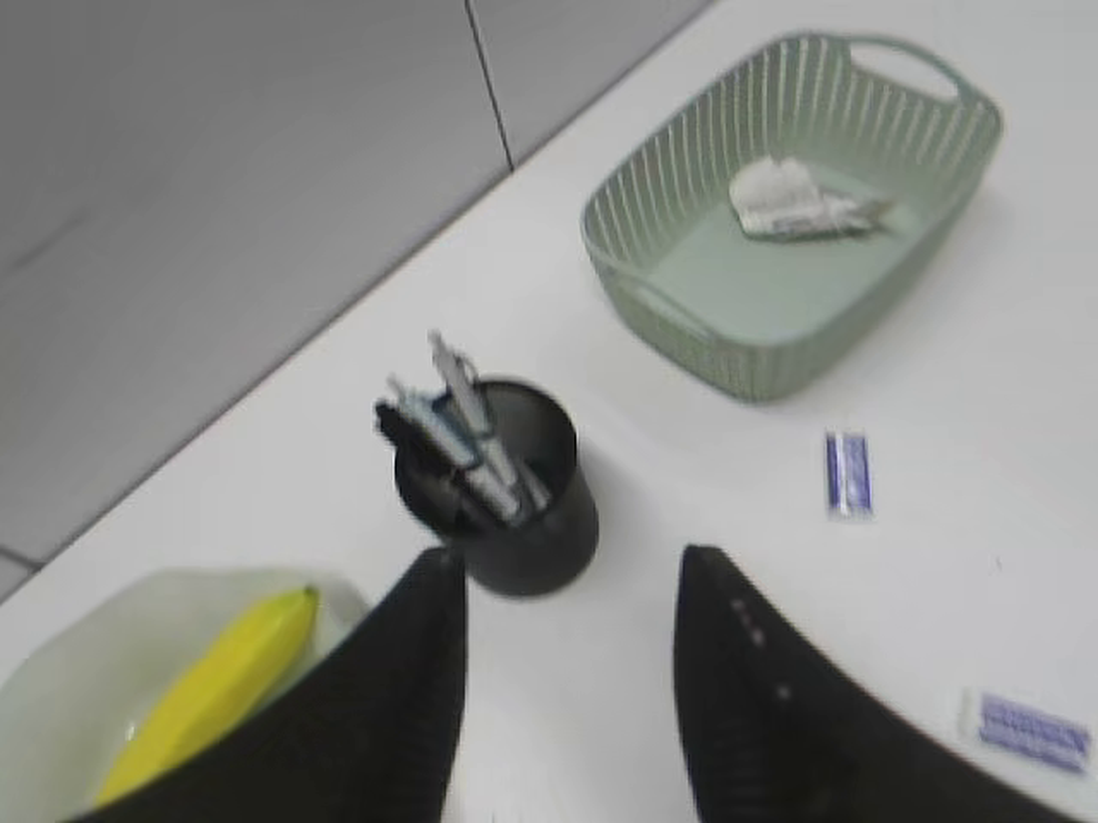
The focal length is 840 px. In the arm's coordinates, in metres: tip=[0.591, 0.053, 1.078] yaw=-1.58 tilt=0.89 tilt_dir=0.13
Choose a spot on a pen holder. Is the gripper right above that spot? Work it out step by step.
Pen holder: pixel (517, 516)
Going straight down, the gripper lands at: (669, 783)
Gap right in the picture ≈ -0.060 m
Gap up in the picture ≈ 0.106 m
Picture right, in the arm's axes = (cos(yaw), sin(yaw)) = (cos(-1.58), sin(-1.58)) = (-0.009, -1.000)
Picture up, in the arm's axes = (-sin(yaw), cos(yaw)) = (1.000, -0.009)
Move = gap right × picture right + gap up × picture up = -0.060 × (-0.009, -1.000) + 0.106 × (1.000, -0.009) = (0.107, 0.059) m
Goal = tip + move = (0.591, 0.053) + (0.107, 0.059) = (0.698, 0.112) m
Length of the move = √(0.107² + 0.059²) = 0.122 m
Lined up (within 0.02 m)? 0.122 ≥ 0.02, so no
